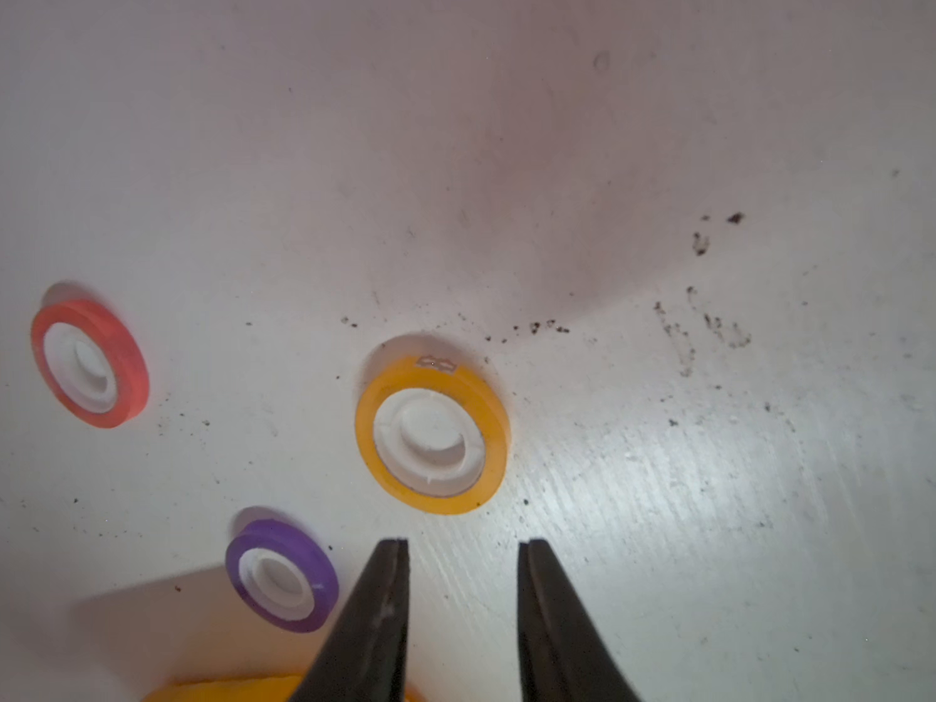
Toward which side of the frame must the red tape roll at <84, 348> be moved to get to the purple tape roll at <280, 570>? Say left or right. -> right
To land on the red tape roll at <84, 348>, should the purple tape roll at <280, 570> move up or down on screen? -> up
